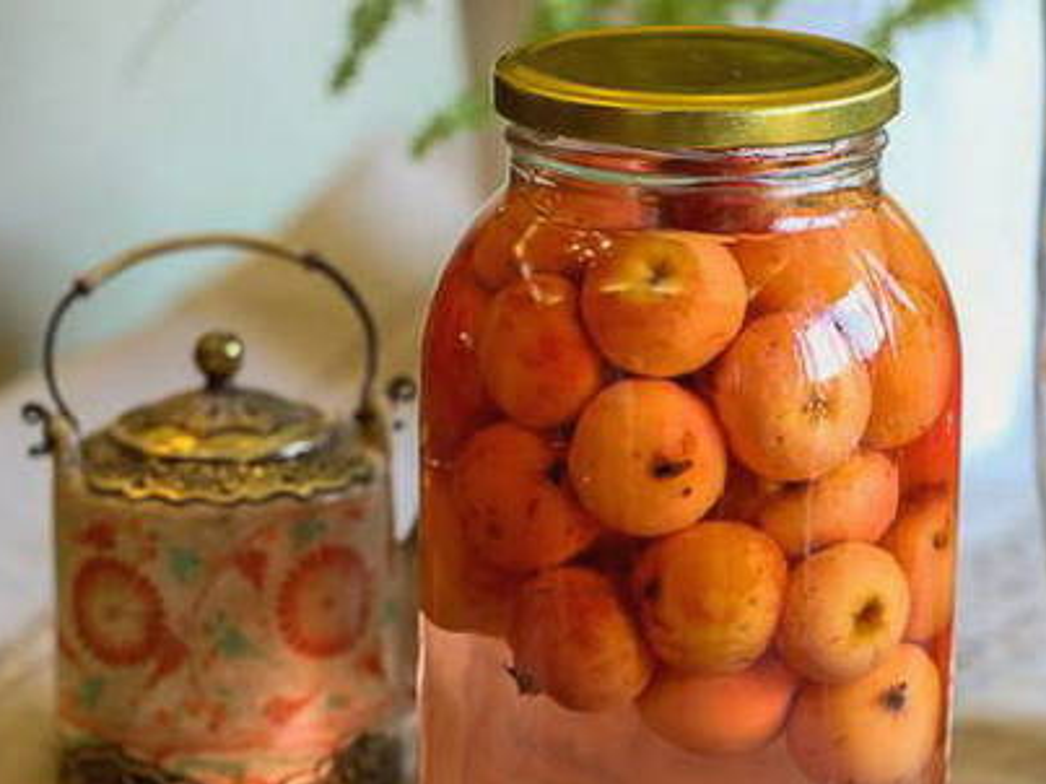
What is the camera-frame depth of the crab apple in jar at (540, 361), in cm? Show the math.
Edge pixels: (541, 274), (541, 430)
Physical span across the view ≈ 3.4 cm
Span in pixels = 430 - 274 = 156 px
Focal length ≈ 4200 px
Distance = focal length × physical span / span in pixels = 4200 × 3.4 / 156 = 91.5 cm
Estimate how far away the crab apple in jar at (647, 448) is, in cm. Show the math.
Edge pixels: (566, 459), (728, 459)
Physical span across the view ≈ 3.5 cm
Span in pixels = 728 - 566 = 162 px
Distance = focal length × physical span / span in pixels = 4200 × 3.5 / 162 = 90.7 cm
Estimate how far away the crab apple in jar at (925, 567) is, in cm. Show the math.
Edge pixels: (923, 493), (919, 643)
Physical span across the view ≈ 3.4 cm
Span in pixels = √((923 - 919)² + (643 - 493)²) = 150 px
Distance = focal length × physical span / span in pixels = 4200 × 3.4 / 150 = 95.2 cm
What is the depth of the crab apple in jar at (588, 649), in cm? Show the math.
Edge pixels: (579, 566), (579, 712)
Physical span across the view ≈ 3.2 cm
Span in pixels = 712 - 566 = 146 px
Distance = focal length × physical span / span in pixels = 4200 × 3.2 / 146 = 92.1 cm
